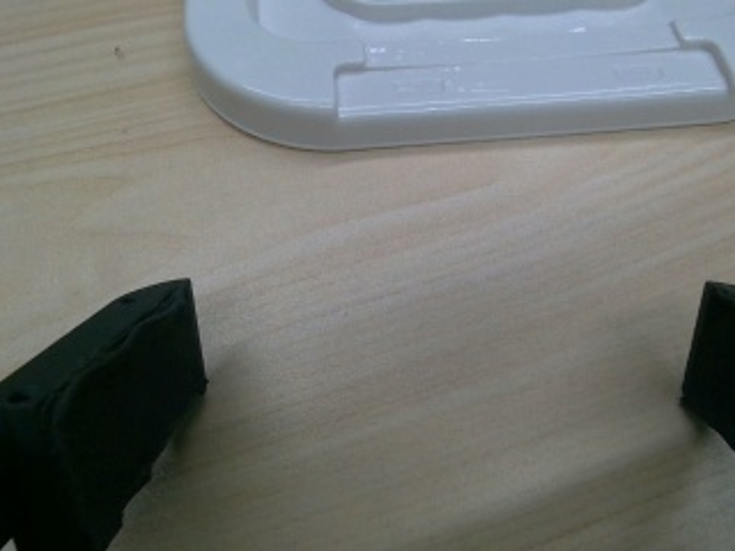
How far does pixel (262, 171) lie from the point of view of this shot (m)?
0.121
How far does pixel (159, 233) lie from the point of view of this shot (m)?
0.115
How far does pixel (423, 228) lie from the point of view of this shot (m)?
0.112
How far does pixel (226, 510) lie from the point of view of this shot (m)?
0.089
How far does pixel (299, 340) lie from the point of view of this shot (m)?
0.102
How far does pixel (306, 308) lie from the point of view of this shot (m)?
0.105
